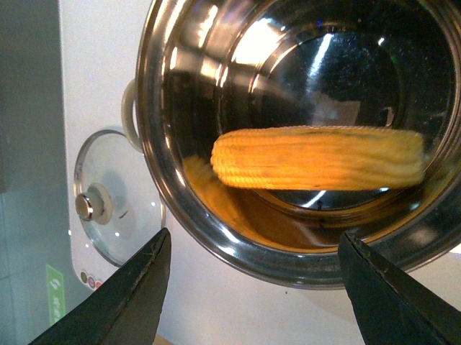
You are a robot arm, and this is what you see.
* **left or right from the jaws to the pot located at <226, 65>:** left
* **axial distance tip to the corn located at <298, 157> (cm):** 11
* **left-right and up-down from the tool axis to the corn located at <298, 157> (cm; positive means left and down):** [-4, 2]
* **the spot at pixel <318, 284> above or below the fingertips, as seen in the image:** below
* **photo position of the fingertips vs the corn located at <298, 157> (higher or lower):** lower
